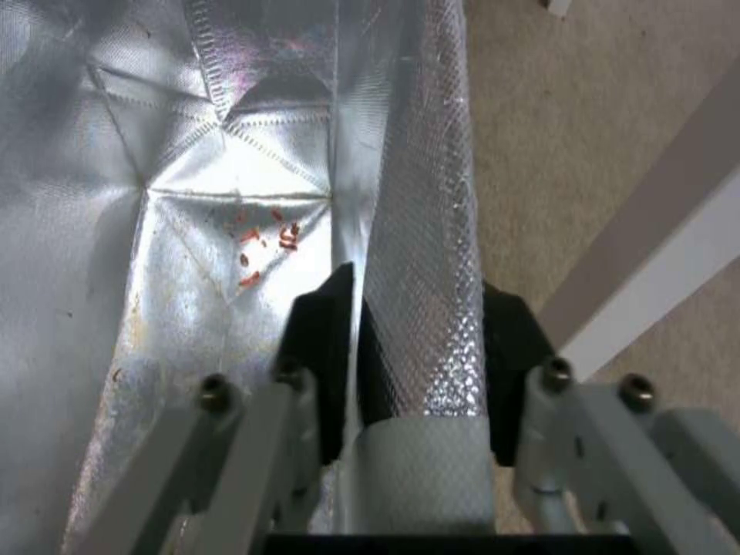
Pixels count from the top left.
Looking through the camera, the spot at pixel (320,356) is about 103 mm away.
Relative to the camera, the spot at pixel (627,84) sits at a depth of 531 mm.
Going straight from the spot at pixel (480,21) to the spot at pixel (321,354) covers 576 mm.
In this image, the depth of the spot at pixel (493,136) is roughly 453 mm.
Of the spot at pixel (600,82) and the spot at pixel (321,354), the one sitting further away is the spot at pixel (600,82).
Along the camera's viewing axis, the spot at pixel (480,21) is 558 mm out.
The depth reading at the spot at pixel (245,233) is 370 mm.
